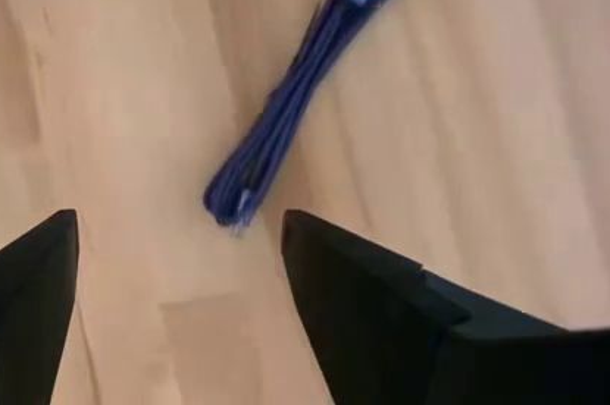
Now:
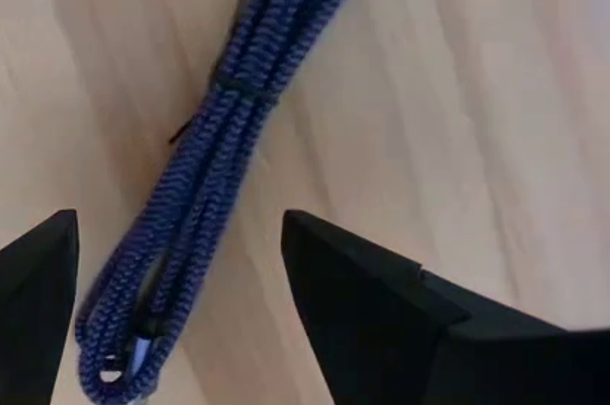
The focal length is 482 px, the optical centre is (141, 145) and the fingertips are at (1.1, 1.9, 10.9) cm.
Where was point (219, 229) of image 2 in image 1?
[287, 149]
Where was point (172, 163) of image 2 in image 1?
[263, 112]
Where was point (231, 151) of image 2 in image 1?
[295, 107]
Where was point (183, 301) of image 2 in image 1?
[263, 182]
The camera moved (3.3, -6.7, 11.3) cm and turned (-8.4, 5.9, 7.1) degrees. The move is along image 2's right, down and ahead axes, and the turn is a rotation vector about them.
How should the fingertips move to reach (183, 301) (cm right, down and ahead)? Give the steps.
Match in image 1: (263, 182)
Lens distortion: small
Corrected for the turn = (263, 182) rotated by (8.4, -5.9, -7.1) degrees = (211, 99)
Shift in y = 99 − 301 = -202 px
Pixels from centre = 99 − 145 = -46 px
Depth = (focal length × move down − pixels from centre × move ahead) / shift = (482 × (-6.7) − (-46) × 11.3) / (-202) = (-3229.4 − (-519.8)) / (-202) = -2709.6 / (-202) = 13.4 cm
Right of the camera = (x − centre x) × depth / focal length = (183 − 141) × 13.4 / 482 = 1.2 cm
Down from the camera = (y − centre y) × depth / focal length = (301 − 145) × 13.4 / 482 = 4.3 cm
Offset = (right, down, depth) − fingertips = (1.2, 4.3, 13.4) − (1.1, 1.9, 10.9) = (0.1, 2.4, 2.5) cm
Would the fingertips close on that exact spot? no
